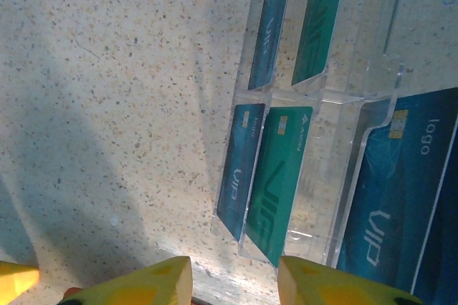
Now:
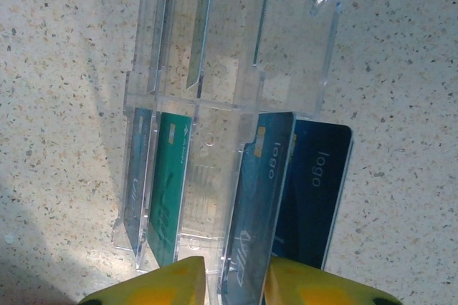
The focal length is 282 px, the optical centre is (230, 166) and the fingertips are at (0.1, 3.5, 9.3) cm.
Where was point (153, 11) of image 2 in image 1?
[257, 17]
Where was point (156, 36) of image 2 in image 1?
[258, 39]
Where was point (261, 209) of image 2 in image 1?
[408, 186]
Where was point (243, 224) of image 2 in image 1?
[375, 204]
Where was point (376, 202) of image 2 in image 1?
out of view
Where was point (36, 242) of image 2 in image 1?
[136, 226]
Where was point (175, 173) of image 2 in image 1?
[288, 161]
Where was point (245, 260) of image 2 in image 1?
[382, 239]
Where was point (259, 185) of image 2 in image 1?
[402, 164]
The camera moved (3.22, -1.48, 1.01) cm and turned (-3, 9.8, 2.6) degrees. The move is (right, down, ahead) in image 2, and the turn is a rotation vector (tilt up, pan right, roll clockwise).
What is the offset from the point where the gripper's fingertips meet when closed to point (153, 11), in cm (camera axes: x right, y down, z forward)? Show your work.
Match in image 1: (257, 17)
Lens distortion: small
With the camera's turn undone = (257, 17) rotated by (3, -9.8, -2.6) degrees = (201, -3)
Disparity in x = 201 − 153 = 48 px
Pixels from centre = 201 − 230 = -29 px
Depth = (focal length × move right − pixels from centre × move ahead) / disparity = (282 × 3.22 − (-29) × 1.01) / 48 = (908.04 − (-29.29)) / 48 = 937.33 / 48 = 19.5 cm
Right of the camera ≈ -5.4 cm
Down from the camera ≈ -10.9 cm
Offset = (right, down, depth) − fingertips = (-5.4, -10.9, 19.5) − (0.1, 3.5, 9.3) = (-5.5, -14.4, 10.2) cm
Would closing now pinch that exact spot? no
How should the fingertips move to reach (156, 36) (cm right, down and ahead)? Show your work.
Match in image 1: (258, 39)
Lens distortion: small
With the camera's turn undone = (258, 39) rotated by (3, -9.8, -2.6) degrees = (203, 21)
Disparity in x = 203 − 156 = 47 px
Pixels from centre = 203 − 230 = -27 px
Depth = (focal length × move right − pixels from centre × move ahead) / disparity = (282 × 3.22 − (-27) × 1.01) / 47 = (908.04 − (-27.27)) / 47 = 935.31 / 47 = 19.9 cm
Right of the camera = (x − centre x) × depth / focal length = (156 − 230) × 19.9 / 282 = -5.2 cm
Down from the camera = (y − centre y) × depth / focal length = (36 − 166) × 19.9 / 282 = -9.2 cm
Offset = (right, down, depth) − fingertips = (-5.2, -9.2, 19.9) − (0.1, 3.5, 9.3) = (-5.3, -12.7, 10.6) cm
Would closing now pinch that exact spot? no
